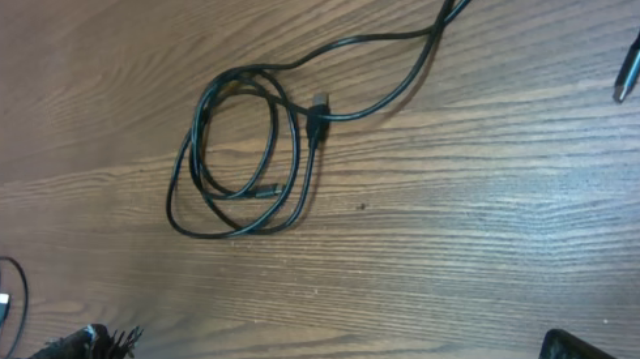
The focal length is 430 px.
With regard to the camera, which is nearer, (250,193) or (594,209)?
(594,209)

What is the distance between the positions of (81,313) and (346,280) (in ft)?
1.207

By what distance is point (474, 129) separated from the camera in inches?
11.17

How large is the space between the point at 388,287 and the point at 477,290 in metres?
0.063

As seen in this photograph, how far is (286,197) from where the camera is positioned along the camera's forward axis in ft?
1.181

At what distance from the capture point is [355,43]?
34.3cm

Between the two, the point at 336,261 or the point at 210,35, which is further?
the point at 210,35

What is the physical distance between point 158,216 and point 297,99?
0.663ft

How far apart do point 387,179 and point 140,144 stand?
305 millimetres

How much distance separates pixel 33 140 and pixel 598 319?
70.7cm

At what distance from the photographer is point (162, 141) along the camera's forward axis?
461 millimetres

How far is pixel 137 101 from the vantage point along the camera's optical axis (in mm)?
495

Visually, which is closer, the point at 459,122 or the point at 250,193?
the point at 459,122

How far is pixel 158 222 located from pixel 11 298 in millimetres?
336

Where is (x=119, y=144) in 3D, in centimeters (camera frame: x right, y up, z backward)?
(-23.4, 4.1, -50.5)

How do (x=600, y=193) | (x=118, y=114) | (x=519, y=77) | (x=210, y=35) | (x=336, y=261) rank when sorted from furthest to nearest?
(x=118, y=114) > (x=210, y=35) > (x=336, y=261) > (x=519, y=77) > (x=600, y=193)

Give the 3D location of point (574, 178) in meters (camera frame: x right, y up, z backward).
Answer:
(0.153, 0.001, -0.248)

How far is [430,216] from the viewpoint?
0.293 meters

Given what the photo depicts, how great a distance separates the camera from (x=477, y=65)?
288 millimetres

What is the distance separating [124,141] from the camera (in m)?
0.500

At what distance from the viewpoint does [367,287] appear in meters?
0.312

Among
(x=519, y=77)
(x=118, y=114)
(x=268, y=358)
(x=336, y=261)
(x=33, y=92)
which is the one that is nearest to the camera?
(x=519, y=77)

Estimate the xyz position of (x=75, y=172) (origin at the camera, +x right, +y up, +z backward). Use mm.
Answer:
(-313, 8, -551)
